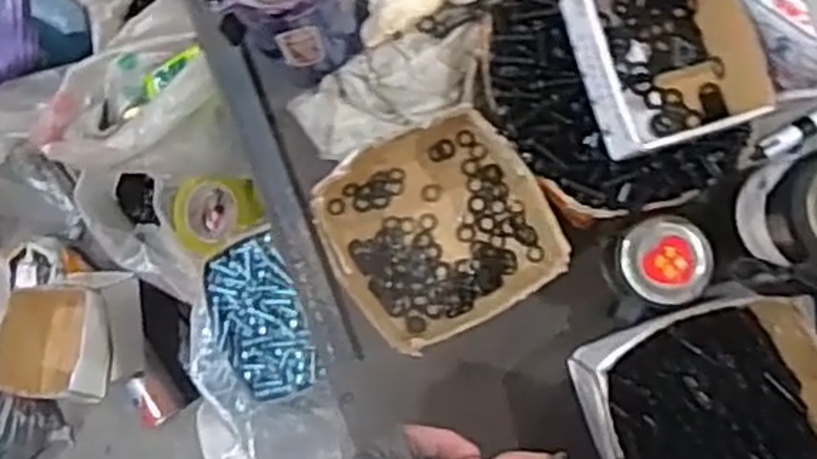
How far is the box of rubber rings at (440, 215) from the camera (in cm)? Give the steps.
Opposite edges: (336, 279), (536, 180)
Real span: about 16.0 cm
Span in the image = sqrt((536 - 336)^2 + (279 - 180)^2) = 223 px
Focal length: about 900 px
Depth = focal length * real span / span in the image = 900 * 16.0 / 223 = 64.6 cm
